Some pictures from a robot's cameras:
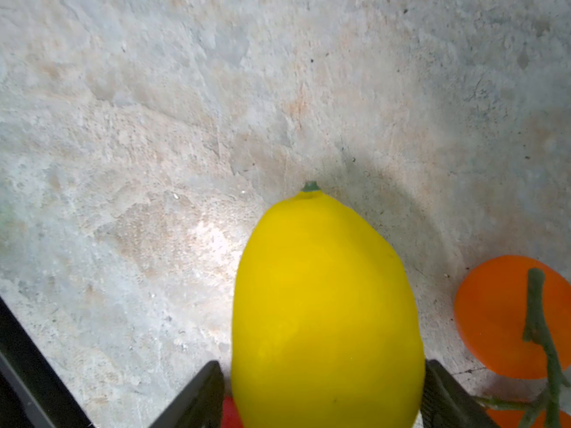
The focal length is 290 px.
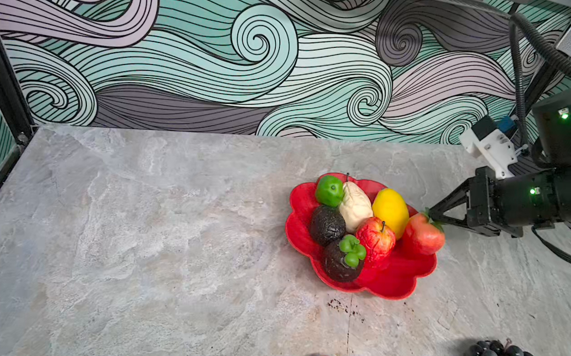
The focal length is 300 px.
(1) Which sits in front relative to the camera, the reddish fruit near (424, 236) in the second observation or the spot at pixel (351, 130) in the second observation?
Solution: the reddish fruit near (424, 236) in the second observation
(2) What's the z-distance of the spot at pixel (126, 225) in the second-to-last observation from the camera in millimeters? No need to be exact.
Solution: ~140 millimeters
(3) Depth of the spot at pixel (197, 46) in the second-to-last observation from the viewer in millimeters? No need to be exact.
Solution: ~125 millimeters
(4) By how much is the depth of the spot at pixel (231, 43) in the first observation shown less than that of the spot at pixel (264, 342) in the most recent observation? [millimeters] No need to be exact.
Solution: 254 millimeters
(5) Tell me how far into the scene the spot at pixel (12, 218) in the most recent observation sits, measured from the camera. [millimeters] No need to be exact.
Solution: ~467 millimeters
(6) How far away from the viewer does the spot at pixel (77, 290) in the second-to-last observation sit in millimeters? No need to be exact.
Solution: ~147 millimeters
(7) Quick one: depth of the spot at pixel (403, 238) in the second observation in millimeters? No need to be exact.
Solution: ~488 millimeters
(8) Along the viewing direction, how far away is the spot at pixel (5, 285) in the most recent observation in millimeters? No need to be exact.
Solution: ~393 millimeters
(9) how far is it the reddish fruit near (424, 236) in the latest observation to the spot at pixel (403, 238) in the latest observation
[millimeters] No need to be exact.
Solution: ~52 millimeters
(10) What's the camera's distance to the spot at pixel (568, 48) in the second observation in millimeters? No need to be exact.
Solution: ~685 millimeters
